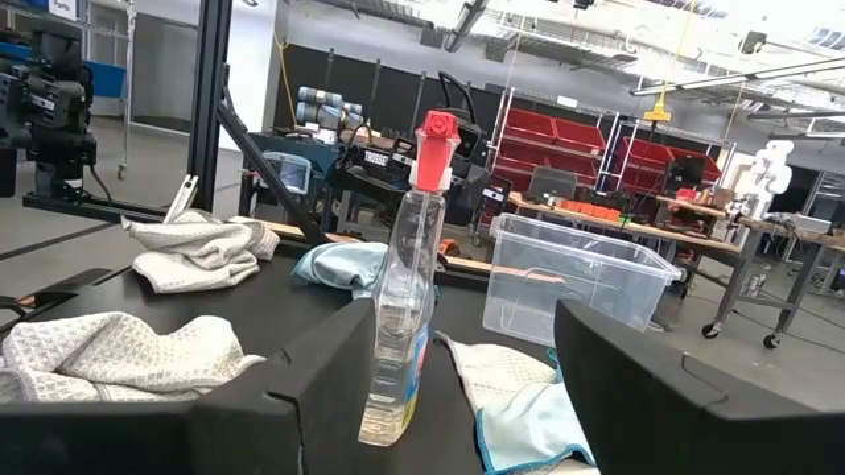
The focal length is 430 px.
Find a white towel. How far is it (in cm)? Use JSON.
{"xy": [206, 251], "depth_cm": 60.3}
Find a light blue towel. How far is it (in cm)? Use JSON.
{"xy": [341, 264], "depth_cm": 63.4}
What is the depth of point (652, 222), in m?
3.646
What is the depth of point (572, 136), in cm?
473.0
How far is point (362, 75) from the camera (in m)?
4.403
